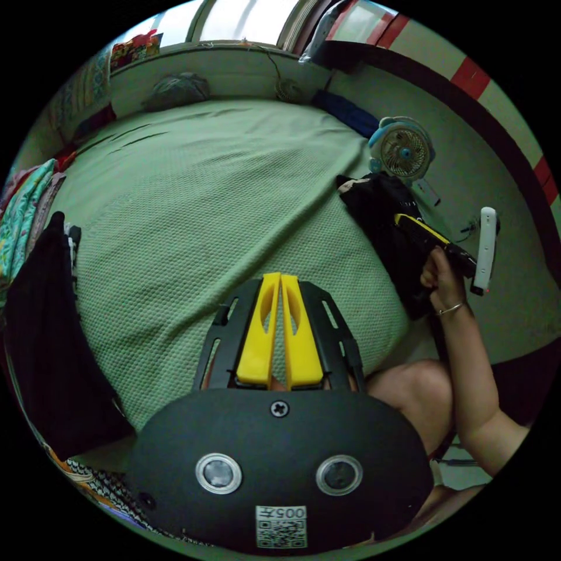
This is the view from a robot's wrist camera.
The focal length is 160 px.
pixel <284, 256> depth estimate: 23.8 centimeters
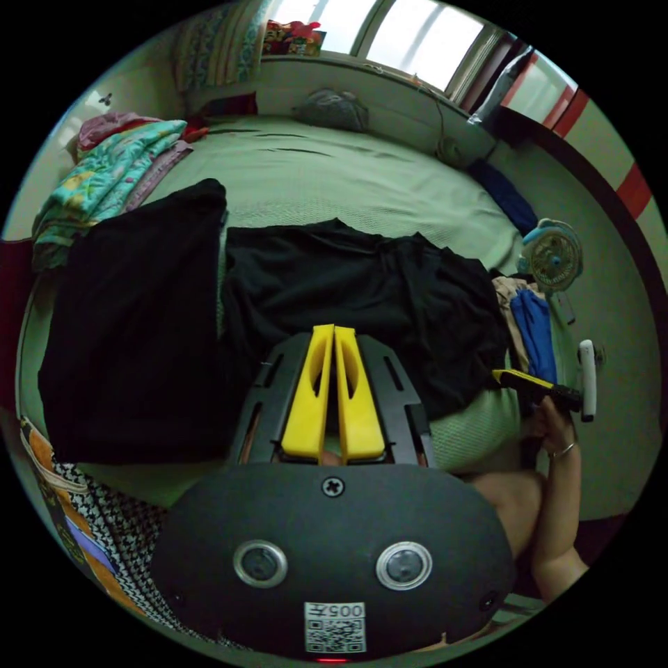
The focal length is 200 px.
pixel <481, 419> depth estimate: 25.0 centimeters
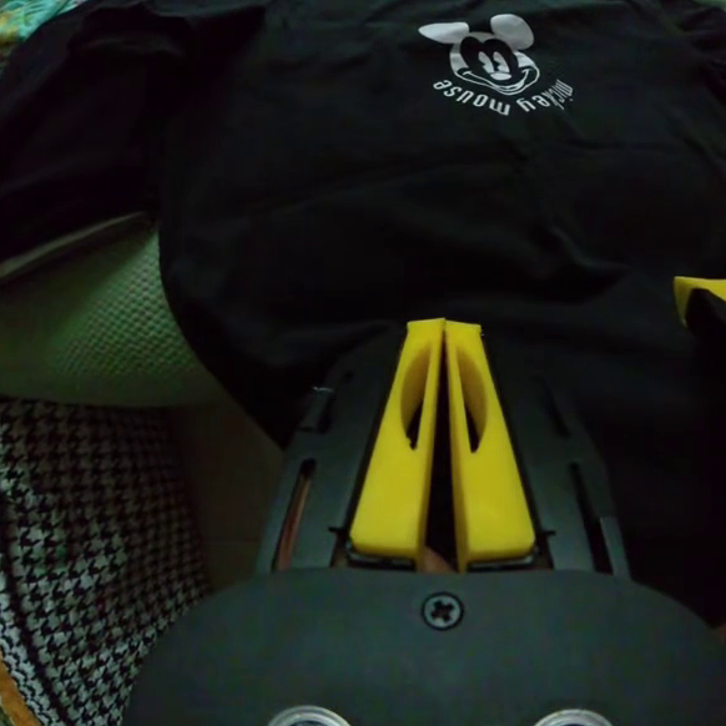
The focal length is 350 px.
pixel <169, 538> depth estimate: 53.7 centimeters
